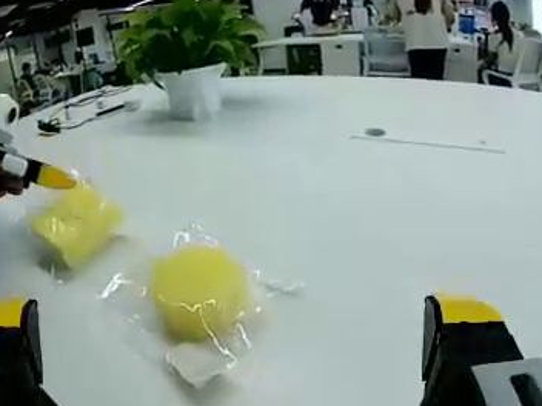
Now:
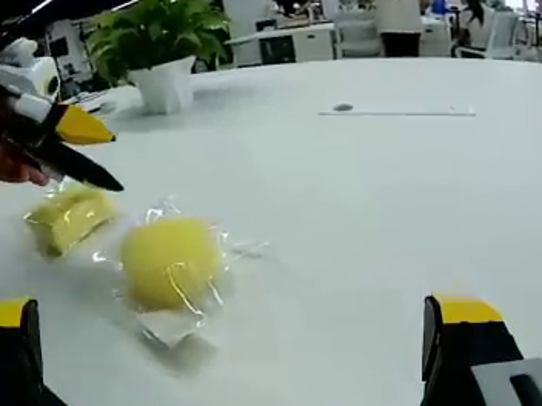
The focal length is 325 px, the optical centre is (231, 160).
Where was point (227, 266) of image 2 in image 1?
[258, 307]
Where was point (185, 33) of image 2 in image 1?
[219, 39]
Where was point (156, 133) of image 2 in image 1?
[181, 141]
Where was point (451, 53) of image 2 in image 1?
[478, 75]
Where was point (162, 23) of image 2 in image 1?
[196, 28]
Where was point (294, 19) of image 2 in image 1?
[323, 27]
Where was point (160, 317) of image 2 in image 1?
[188, 355]
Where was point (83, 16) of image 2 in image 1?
[111, 7]
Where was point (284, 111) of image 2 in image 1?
[314, 130]
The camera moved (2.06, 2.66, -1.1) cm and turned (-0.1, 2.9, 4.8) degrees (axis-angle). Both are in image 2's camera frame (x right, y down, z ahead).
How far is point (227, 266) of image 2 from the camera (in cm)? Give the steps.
In image 1: (258, 307)
Lens distortion: too large to triangulate
Depth by eye ~ 26.9 cm
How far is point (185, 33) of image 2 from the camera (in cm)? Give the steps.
In image 1: (219, 39)
Lens distortion: too large to triangulate
Depth by eye ~ 73.1 cm
